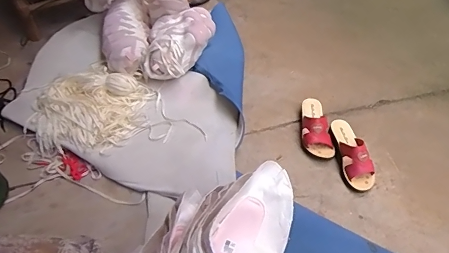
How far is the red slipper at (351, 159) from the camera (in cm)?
109.5
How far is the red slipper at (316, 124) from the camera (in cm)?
116.0
